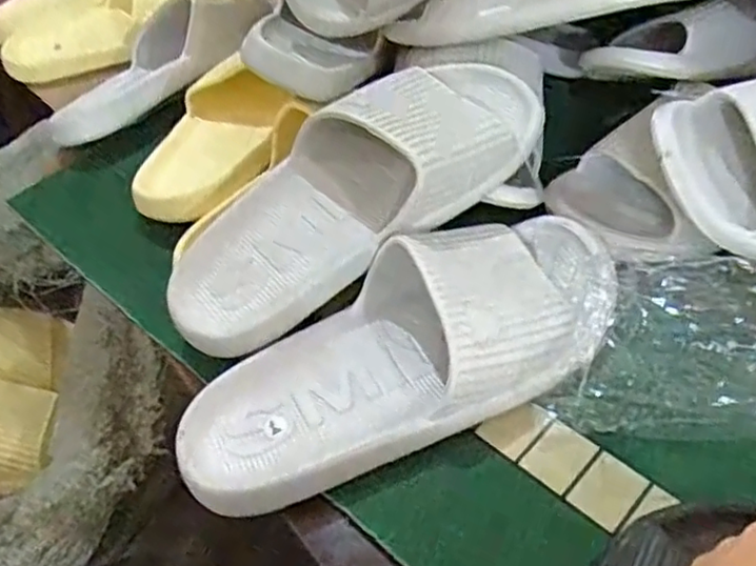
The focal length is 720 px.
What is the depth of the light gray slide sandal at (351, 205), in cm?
45.2
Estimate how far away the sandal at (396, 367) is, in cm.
41.5
